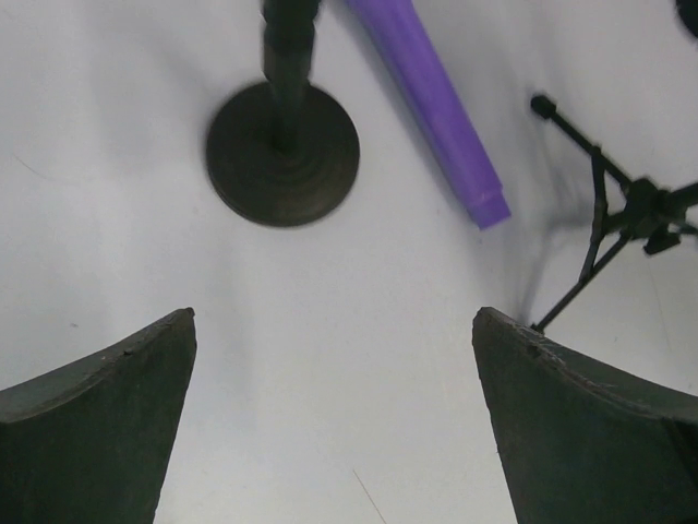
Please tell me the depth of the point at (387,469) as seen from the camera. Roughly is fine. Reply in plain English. Looks like 12 inches.
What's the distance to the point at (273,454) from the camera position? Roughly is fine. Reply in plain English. The depth is 12 inches.
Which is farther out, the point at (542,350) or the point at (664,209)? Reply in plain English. That's the point at (664,209).
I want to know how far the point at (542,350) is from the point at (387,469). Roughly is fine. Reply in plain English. Somewhere around 10 inches.
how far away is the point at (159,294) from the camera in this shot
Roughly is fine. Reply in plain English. It's about 12 inches away.
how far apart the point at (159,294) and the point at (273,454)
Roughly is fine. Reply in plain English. Estimated: 5 inches.
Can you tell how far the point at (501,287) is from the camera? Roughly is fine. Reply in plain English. That's 14 inches.
